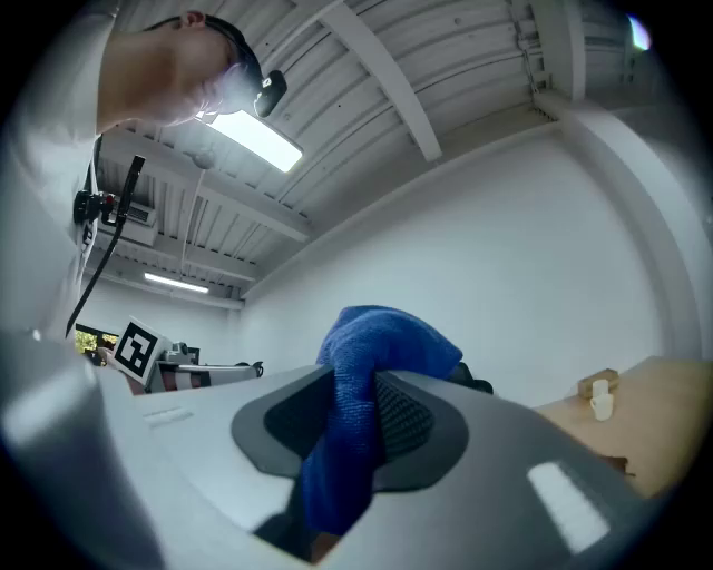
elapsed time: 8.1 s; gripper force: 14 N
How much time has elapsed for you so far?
8.1 s
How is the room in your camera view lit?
By bright overhead strip lights
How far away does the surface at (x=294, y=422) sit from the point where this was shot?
roughly 6.4 cm
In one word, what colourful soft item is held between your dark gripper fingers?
Cloth
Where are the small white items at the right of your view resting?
They are on the light wooden tabletop.
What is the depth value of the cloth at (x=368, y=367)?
roughly 9.9 cm
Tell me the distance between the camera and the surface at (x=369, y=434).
roughly 8.5 cm
